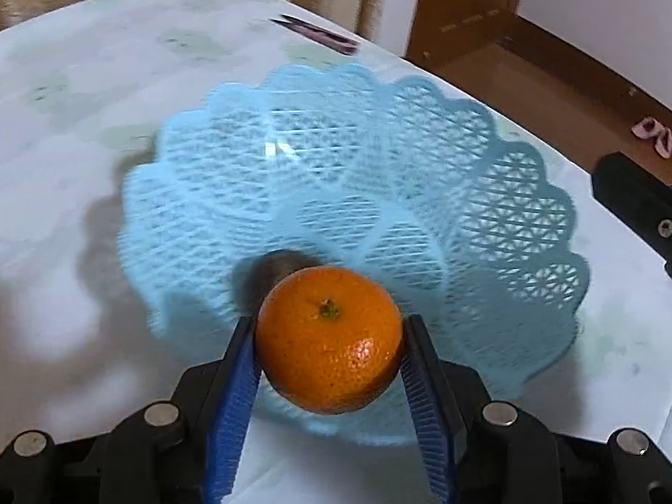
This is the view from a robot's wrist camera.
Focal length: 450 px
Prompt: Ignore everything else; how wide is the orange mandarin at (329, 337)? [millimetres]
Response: roughly 37mm

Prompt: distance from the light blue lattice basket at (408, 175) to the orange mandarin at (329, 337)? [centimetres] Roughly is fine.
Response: roughly 19cm

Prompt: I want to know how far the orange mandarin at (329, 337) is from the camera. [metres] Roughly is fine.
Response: roughly 0.10m

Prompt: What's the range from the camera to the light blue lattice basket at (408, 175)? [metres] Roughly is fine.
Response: roughly 0.27m

